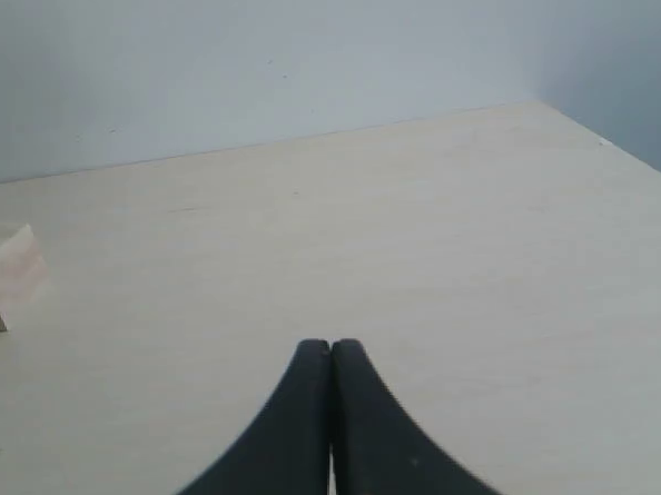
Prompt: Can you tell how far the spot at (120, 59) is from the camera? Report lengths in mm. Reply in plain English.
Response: The z-distance from the camera to the spot at (120, 59) is 595 millimeters.

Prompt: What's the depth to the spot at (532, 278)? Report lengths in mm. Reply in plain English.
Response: From the look of it, the spot at (532, 278) is 418 millimeters from the camera.

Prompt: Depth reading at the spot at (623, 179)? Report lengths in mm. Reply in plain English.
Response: From the look of it, the spot at (623, 179) is 535 millimeters from the camera.

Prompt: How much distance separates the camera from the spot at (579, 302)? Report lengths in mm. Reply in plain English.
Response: From the look of it, the spot at (579, 302) is 393 millimeters from the camera.

